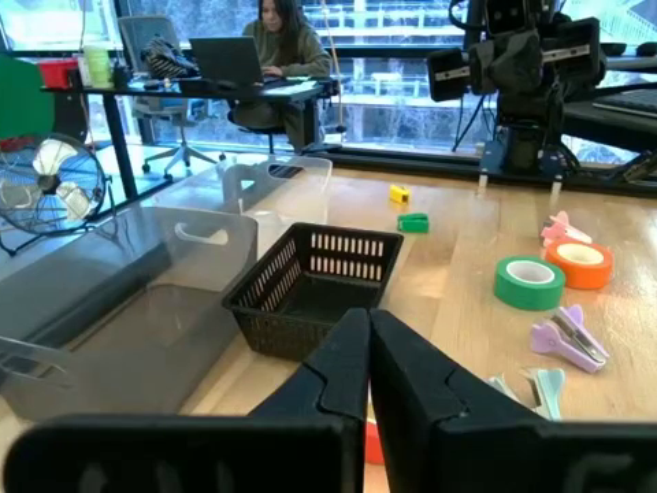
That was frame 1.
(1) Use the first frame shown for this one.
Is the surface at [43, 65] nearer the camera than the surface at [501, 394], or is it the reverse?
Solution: surface at [501, 394]
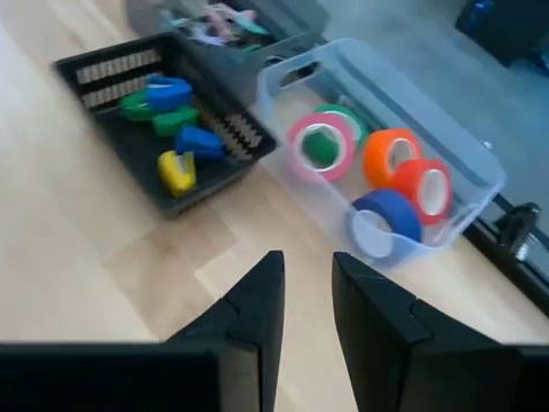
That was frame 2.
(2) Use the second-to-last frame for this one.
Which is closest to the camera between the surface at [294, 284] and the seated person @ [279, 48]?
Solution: surface at [294, 284]
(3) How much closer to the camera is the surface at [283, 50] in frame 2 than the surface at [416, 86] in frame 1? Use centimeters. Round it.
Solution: 295
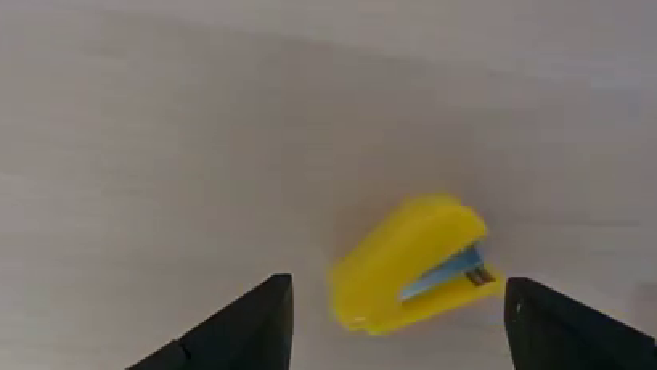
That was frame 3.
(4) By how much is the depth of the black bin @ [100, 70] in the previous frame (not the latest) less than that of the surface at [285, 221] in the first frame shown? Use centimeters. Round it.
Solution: 29
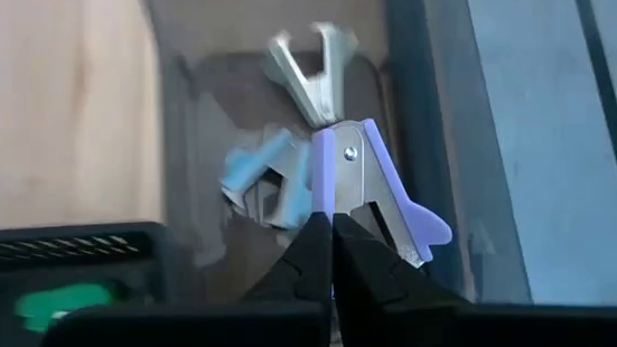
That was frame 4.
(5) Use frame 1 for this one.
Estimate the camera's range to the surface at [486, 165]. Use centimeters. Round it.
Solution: 72
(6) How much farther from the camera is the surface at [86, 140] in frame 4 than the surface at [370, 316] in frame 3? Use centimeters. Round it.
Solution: 8
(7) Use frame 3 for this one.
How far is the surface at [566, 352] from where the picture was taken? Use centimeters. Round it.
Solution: 8
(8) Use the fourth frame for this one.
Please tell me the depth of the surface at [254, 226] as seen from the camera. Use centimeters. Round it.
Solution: 21
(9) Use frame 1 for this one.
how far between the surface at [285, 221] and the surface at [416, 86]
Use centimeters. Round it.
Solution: 301
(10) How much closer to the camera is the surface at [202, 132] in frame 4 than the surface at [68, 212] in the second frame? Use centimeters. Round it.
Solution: 8
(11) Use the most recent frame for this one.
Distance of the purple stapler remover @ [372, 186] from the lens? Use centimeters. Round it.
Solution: 13
